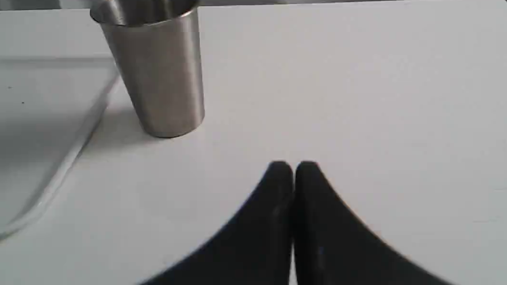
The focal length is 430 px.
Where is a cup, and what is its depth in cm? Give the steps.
Location: (145, 16)
Edges: (121, 76), (199, 39)
Apparent size = √((199 − 121)² + (76 − 39)²) = 86 px
True size ≈ 7.0 cm
Distance = focal length × true size / apparent size = 430 × 7.0 / 86 = 35.0 cm
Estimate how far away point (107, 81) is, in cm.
48.4
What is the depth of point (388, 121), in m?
0.423
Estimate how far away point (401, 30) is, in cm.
59.5
